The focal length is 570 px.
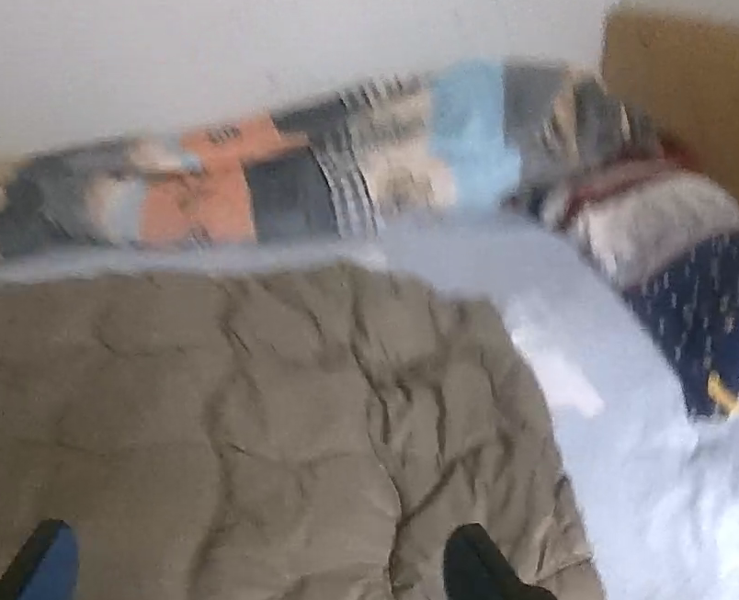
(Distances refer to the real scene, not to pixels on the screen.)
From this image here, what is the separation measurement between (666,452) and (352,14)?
1.082 m

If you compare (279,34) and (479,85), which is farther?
(279,34)

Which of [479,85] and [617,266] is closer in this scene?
[617,266]

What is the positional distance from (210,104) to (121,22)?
284mm

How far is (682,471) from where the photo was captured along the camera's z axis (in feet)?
1.362

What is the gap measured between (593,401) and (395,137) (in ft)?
1.762

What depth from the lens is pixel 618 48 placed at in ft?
3.937

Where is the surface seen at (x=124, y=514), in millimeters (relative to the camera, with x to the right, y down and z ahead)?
(-119, 105, 245)

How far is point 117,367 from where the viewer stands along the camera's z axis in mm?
331

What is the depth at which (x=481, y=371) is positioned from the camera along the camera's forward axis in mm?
382

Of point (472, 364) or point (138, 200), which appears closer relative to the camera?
point (472, 364)

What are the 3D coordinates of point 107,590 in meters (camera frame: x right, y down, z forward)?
(-0.120, 0.136, 0.219)

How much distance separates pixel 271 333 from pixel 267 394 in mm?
67

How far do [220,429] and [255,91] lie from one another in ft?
3.495

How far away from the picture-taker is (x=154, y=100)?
1156 mm

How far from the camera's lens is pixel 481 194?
0.867 metres

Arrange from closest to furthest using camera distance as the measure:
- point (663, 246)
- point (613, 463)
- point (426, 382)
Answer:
point (426, 382) → point (613, 463) → point (663, 246)

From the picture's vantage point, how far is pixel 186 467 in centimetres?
27.2

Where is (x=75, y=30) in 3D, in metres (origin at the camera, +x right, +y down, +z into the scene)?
(-0.614, -0.630, 1.041)

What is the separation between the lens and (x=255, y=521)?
25.6cm

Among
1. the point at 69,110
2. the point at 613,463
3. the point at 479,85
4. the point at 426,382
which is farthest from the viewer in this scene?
the point at 69,110

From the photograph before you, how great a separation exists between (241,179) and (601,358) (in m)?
0.554

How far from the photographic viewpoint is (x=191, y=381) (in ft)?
1.054
